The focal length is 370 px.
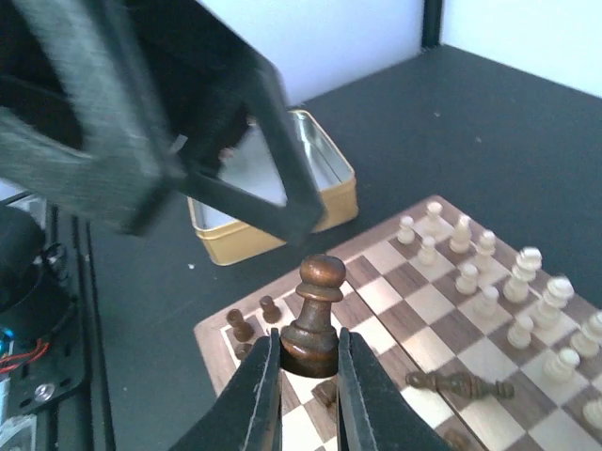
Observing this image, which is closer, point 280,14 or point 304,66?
point 280,14

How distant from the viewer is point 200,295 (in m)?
0.390

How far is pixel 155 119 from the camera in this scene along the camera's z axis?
0.217 feet

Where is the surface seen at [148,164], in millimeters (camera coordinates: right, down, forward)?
(-26, -11, 64)

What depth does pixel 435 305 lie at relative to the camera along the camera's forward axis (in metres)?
0.308

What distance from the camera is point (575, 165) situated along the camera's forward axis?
16.81 inches

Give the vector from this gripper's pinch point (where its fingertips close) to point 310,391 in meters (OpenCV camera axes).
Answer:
(0.007, 0.087, 0.171)

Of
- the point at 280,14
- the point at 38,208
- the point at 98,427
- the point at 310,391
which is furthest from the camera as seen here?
the point at 280,14

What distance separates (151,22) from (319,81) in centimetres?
65.9

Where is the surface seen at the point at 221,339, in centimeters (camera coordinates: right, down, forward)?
(-6.6, 9.9, 32.2)

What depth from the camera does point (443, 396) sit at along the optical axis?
258 mm

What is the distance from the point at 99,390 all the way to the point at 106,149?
34.6 cm

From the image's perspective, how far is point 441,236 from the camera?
359 mm

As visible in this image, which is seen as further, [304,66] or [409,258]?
[304,66]

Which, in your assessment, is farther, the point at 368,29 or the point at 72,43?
the point at 368,29

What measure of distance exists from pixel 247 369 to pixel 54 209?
1.992ft

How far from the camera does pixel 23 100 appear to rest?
102mm

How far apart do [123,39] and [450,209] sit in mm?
367

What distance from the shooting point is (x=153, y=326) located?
37.3 centimetres

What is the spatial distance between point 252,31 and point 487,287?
1.805 ft

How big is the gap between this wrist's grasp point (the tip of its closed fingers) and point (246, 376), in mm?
30

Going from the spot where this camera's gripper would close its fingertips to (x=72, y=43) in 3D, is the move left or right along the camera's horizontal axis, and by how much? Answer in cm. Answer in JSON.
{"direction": "left", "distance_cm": 4.4}

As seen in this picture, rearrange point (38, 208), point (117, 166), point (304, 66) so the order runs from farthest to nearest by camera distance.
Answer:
point (304, 66)
point (38, 208)
point (117, 166)

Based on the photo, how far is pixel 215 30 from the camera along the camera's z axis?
0.132m

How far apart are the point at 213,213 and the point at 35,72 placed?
0.382 meters

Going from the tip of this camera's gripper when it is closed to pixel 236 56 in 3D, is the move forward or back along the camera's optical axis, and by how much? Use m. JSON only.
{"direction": "forward", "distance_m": 0.049}

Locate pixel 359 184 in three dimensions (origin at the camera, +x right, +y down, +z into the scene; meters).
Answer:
(0.080, -0.054, 0.471)
